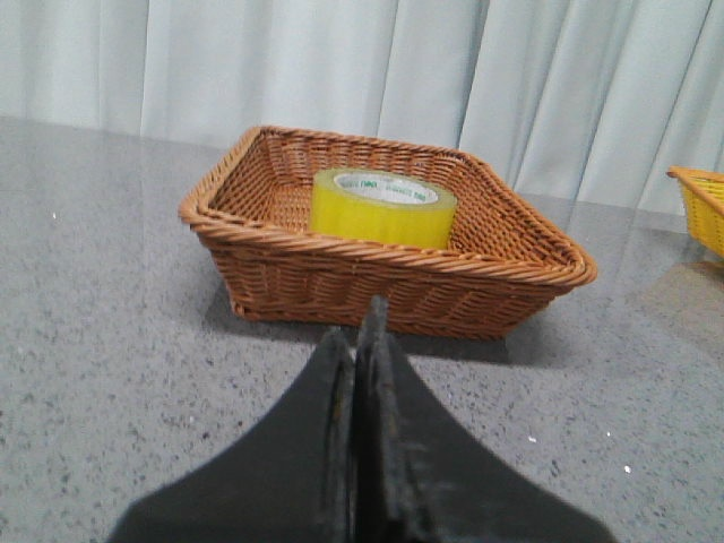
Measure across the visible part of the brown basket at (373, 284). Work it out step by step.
True size ≈ 24.1 cm
Edges: (180, 216), (584, 250)
Apparent size = √((584 − 180)² + (250 − 216)²) = 405 px
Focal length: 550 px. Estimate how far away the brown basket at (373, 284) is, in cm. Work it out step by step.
Distance = focal length × true size ÷ apparent size = 550 × 24.1 ÷ 405 = 32.7 cm
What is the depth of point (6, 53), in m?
0.722
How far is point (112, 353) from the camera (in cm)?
28.4
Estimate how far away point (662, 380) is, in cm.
34.5
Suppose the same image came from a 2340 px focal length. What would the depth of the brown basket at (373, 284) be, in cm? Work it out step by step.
Distance = focal length × true size ÷ apparent size = 2340 × 24.1 ÷ 405 = 139.2 cm
